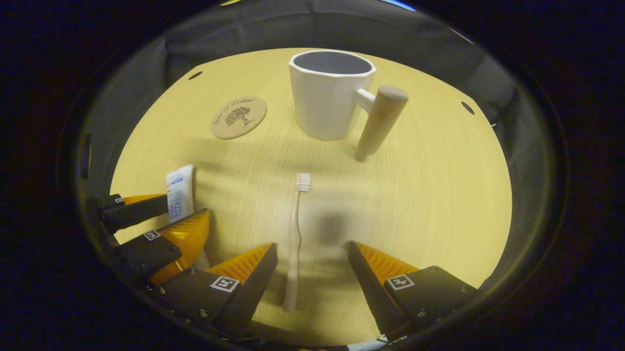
What's the distance to the toothbrush at (294, 239) from the camera position? [inches] Leave out the unit.
6
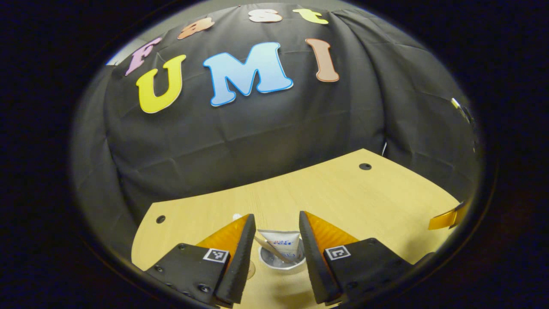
What's the distance to the wooden desktop at (343, 193) from the camera position? [inches] Leave out the unit.
14
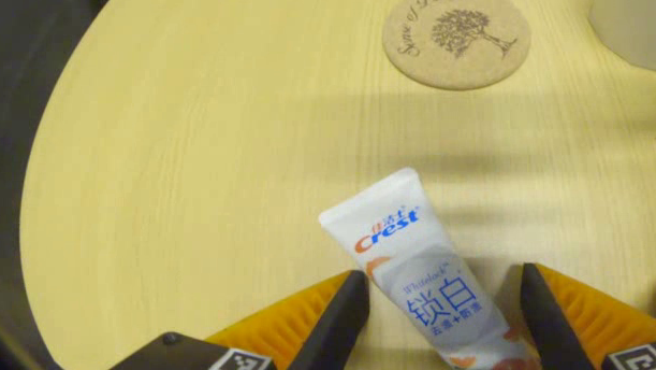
What's the distance to the toothpaste at (441, 296) from the camera position? [inches] Leave out the unit.
5
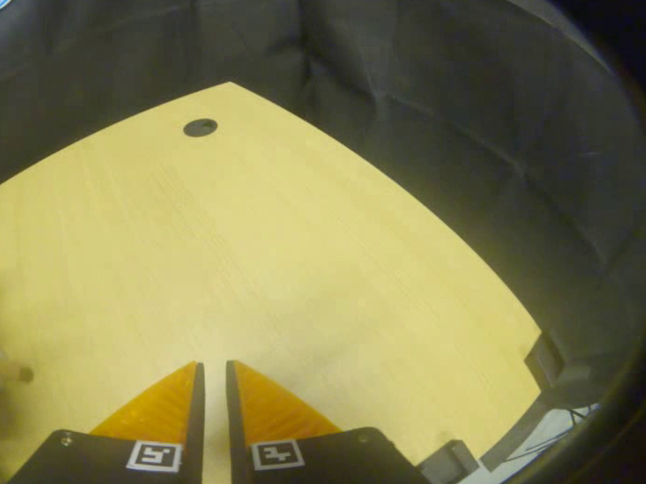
What's the distance to the point at (323, 169) from the camera position? [inches] Leave out the unit.
16
